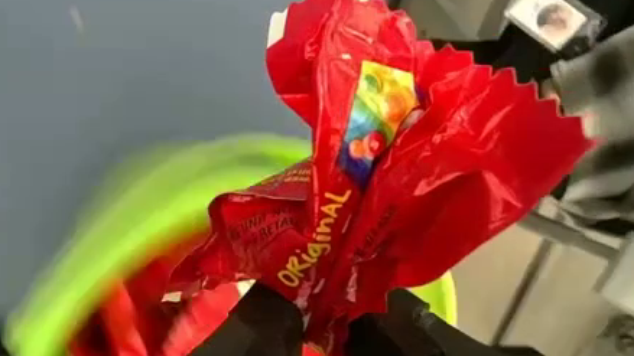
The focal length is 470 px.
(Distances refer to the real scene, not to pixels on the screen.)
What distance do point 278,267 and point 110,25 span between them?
158mm

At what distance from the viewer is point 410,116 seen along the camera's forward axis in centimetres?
8.6

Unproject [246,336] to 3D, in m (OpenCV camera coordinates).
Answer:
(-0.010, 0.022, 0.064)

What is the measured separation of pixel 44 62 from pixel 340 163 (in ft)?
0.527

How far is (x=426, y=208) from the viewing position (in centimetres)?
8.2

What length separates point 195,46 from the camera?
21.3cm

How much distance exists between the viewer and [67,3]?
181mm

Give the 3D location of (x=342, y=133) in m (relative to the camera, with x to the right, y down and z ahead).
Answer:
(0.004, -0.008, 0.082)

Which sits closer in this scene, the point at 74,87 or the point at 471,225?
the point at 471,225

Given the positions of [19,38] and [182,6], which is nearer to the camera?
[19,38]

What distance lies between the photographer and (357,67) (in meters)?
0.085

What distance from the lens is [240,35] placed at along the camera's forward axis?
0.223 m

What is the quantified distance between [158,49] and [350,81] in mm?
150

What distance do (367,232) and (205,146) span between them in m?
0.164

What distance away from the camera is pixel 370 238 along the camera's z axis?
8.2cm

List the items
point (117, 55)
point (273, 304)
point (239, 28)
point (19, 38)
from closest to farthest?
1. point (273, 304)
2. point (19, 38)
3. point (117, 55)
4. point (239, 28)

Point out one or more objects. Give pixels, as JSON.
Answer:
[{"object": "red candy wrapper", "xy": [377, 179]}]

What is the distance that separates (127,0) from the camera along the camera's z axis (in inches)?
7.58
